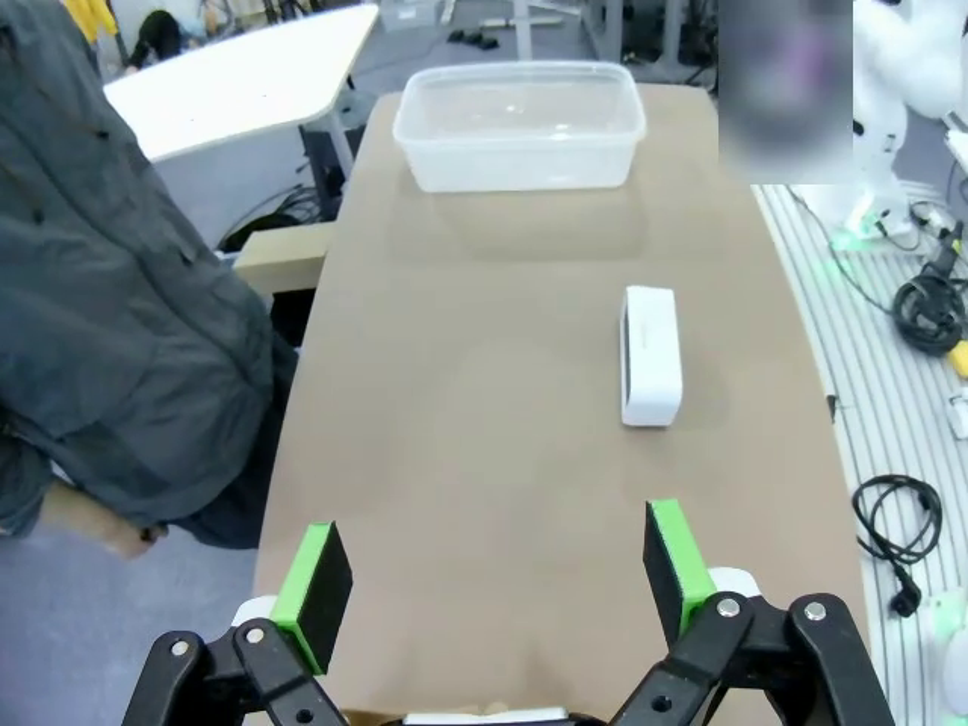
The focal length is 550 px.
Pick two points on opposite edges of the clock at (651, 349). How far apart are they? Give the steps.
Real span ≈ 14.0 cm
Edge pixels: (651, 288), (651, 427)
Span in the image = 427 - 288 = 139 px
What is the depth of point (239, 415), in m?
0.664
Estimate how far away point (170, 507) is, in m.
0.609
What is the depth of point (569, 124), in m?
0.805
